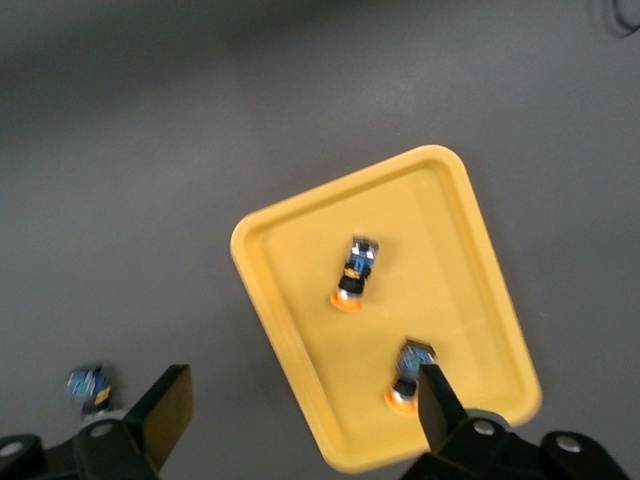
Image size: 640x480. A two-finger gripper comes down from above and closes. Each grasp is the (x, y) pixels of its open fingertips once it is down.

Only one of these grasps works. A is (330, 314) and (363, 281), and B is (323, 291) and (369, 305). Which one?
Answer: B

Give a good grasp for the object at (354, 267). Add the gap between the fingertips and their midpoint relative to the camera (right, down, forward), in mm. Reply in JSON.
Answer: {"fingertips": [[333, 264], [376, 275]], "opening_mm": 50, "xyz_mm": [37, 33, 443]}

